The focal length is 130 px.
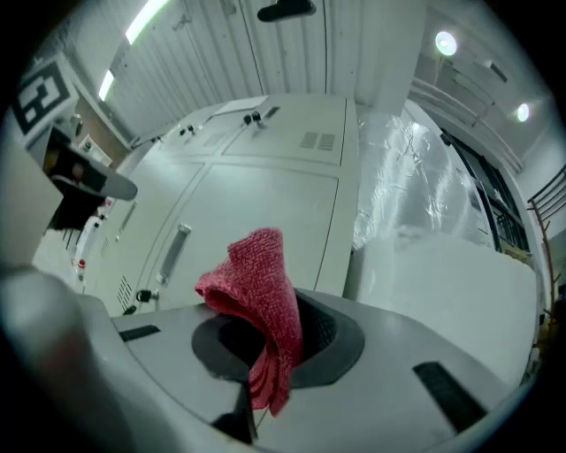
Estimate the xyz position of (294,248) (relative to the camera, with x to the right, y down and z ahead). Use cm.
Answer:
(1.4, 2.9, 15.9)

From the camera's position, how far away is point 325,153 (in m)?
0.225

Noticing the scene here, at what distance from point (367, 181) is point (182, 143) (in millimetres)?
593

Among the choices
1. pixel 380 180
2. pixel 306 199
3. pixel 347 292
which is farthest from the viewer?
pixel 380 180

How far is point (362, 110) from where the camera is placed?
0.443m

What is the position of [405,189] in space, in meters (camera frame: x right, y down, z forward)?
(0.296, -0.084, 0.251)

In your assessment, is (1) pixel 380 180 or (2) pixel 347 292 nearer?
(2) pixel 347 292

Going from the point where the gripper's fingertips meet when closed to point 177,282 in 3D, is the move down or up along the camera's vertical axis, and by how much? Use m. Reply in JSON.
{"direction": "down", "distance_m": 0.034}

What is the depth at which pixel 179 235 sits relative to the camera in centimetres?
19.3

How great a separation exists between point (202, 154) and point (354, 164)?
1.157ft

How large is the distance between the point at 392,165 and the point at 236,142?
1.350 ft

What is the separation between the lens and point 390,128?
36.5cm

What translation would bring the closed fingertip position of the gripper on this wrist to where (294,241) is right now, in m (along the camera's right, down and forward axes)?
(0.020, -0.032, 0.057)

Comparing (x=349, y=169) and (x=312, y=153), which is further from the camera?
(x=312, y=153)

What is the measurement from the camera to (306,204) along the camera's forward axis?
0.600ft

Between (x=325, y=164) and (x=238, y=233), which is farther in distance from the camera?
(x=325, y=164)

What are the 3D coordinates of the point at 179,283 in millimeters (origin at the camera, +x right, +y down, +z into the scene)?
(-152, 88, 158)

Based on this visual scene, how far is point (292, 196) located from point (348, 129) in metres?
0.237

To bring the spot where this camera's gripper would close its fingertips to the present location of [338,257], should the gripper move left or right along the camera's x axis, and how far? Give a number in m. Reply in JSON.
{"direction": "right", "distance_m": 0.070}

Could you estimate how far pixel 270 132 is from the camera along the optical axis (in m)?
0.284

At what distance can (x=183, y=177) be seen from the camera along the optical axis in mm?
264

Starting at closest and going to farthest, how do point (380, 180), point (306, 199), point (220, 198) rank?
point (306, 199) → point (220, 198) → point (380, 180)

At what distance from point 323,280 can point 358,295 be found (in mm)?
47

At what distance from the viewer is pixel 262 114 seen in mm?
347

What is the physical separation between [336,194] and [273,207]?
0.093 m

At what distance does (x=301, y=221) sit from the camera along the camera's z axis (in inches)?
6.81

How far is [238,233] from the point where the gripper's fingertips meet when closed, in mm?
100
